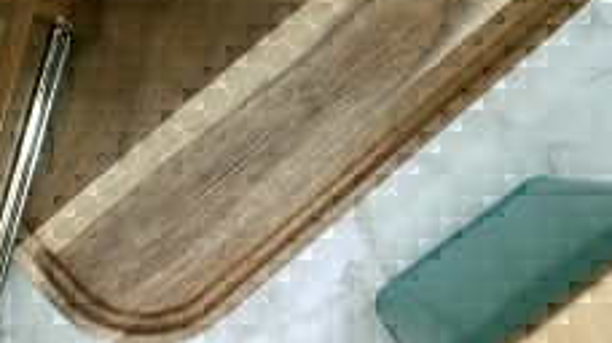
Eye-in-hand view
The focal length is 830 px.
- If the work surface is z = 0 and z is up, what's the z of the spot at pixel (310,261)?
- 0.0 inches.
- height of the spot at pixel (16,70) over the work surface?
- 3.9 inches.
